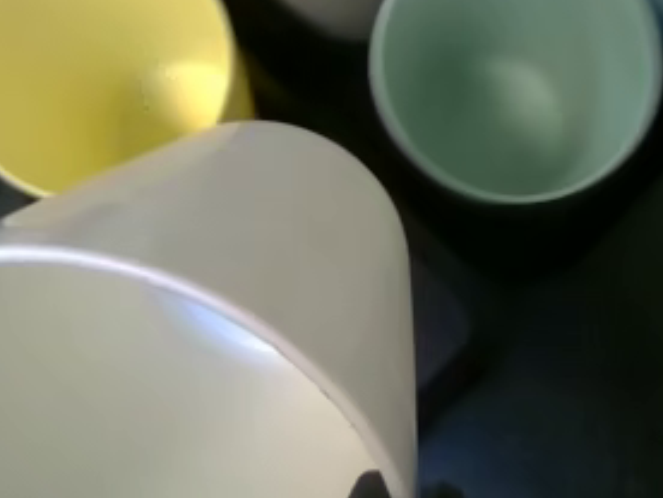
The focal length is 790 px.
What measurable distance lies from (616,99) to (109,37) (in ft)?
0.520

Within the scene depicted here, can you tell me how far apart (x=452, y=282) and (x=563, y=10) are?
104 mm

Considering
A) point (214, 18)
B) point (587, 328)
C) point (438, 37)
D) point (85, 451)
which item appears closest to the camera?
point (85, 451)

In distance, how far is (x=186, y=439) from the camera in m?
0.142

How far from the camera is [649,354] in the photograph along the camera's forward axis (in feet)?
0.922

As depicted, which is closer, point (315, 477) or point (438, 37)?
point (315, 477)

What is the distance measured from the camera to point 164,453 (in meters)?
0.139

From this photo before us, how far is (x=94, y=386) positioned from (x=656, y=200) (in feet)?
0.731

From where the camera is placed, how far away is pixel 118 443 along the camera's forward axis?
13.5 centimetres

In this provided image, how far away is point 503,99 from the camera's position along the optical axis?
0.280 meters

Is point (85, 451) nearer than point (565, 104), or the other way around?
point (85, 451)

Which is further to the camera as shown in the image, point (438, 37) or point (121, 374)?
point (438, 37)

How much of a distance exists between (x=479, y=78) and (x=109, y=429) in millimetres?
188

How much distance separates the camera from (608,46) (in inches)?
9.08

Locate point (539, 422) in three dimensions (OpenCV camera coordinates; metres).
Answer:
(0.077, 0.064, 0.283)

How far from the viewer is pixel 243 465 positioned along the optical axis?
0.141m

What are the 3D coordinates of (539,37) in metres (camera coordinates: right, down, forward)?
(0.069, -0.070, 0.254)

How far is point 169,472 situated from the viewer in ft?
0.449

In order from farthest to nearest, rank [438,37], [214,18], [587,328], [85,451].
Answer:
[587,328] → [438,37] → [214,18] → [85,451]

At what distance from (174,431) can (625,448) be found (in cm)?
19.8

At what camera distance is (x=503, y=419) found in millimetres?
285

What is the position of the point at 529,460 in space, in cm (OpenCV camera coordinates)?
(7.3, 7.8, 28.3)

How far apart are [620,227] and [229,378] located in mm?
187
